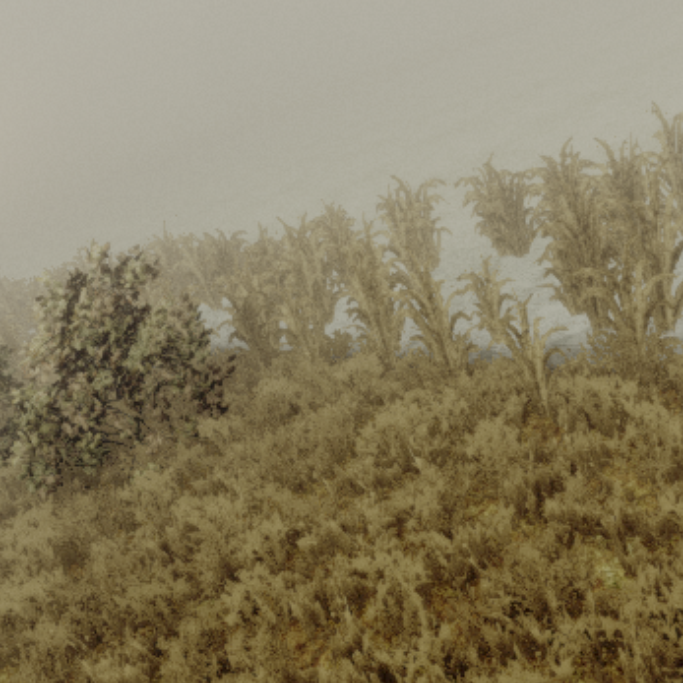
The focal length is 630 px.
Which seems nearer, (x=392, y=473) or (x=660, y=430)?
(x=660, y=430)

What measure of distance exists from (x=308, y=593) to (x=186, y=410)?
4.21m

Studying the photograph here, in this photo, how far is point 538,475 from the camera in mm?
5570

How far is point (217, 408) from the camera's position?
313 inches

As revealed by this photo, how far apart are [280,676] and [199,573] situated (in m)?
1.45

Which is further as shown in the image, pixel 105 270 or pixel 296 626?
pixel 105 270

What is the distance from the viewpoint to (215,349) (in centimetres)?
1149

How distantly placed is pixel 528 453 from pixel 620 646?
6.11 feet

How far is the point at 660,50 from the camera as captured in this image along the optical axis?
2553 centimetres

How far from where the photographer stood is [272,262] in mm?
11405

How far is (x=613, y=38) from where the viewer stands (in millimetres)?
32929

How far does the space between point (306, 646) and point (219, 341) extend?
7755 millimetres

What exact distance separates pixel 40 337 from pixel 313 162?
84.3 feet

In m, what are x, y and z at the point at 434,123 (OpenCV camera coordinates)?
(4.12, -10.19, 29.30)

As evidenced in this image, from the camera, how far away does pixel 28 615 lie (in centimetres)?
572

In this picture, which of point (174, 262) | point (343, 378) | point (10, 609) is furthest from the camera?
point (174, 262)

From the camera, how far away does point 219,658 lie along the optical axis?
194 inches

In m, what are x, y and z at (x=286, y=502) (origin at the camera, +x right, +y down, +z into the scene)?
(-0.56, 1.52, 6.11)

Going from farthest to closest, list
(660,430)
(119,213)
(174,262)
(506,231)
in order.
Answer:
(119,213), (174,262), (506,231), (660,430)

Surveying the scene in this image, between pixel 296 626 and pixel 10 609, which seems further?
pixel 10 609
